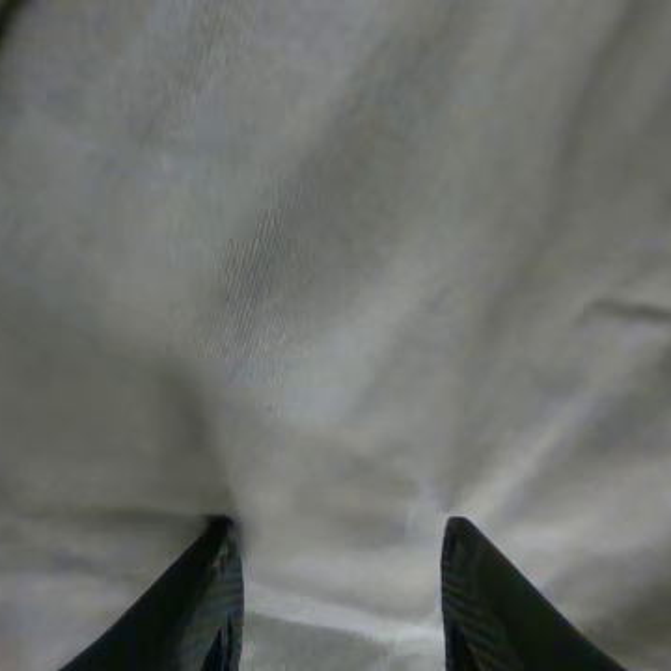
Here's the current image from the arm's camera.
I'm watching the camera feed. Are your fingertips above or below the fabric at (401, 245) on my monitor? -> Below.
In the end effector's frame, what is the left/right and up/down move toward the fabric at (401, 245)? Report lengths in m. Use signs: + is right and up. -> (0.010, 0.041)
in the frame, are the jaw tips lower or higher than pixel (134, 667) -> Higher.
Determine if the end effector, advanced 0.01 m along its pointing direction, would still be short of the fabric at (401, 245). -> Yep.
